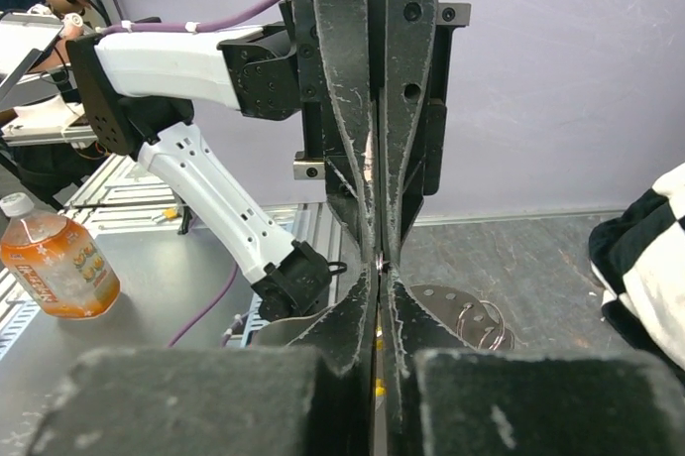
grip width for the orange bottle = 0.107 meters
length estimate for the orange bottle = 0.200 meters
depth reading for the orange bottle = 0.557 meters
